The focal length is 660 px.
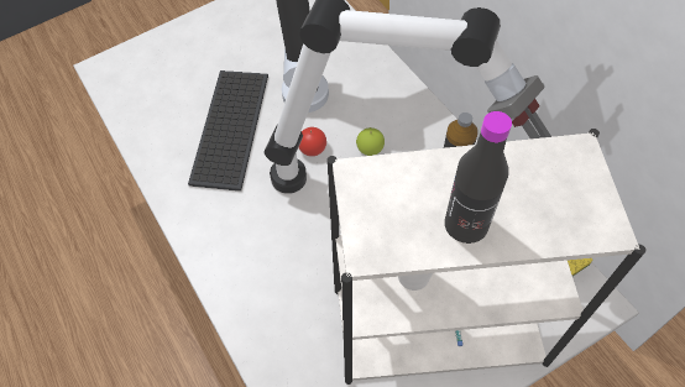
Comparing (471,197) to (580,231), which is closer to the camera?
(471,197)

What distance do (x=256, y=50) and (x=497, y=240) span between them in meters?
1.074

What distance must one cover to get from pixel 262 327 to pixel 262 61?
74.5 centimetres

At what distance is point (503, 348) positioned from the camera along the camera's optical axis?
1345 mm

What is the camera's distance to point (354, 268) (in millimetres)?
902

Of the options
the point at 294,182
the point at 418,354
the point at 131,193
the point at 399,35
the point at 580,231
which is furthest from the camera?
the point at 131,193

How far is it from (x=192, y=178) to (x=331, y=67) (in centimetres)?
48.4

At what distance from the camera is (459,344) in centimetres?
133.8

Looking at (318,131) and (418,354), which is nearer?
(418,354)

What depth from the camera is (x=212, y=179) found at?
1.553 metres

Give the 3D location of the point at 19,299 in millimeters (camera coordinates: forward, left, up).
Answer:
(2214, 1122, -370)

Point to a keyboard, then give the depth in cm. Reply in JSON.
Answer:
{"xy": [229, 131], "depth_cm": 163.0}

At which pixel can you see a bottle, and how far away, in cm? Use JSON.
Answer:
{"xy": [479, 182], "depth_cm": 79.7}

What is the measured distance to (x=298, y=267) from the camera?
4.763ft

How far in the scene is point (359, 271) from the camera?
0.900 meters

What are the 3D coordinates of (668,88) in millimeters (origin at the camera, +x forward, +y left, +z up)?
(1492, -696, 226)

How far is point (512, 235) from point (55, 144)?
2152 millimetres

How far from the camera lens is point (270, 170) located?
1548 millimetres

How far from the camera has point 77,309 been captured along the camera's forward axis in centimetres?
219.5
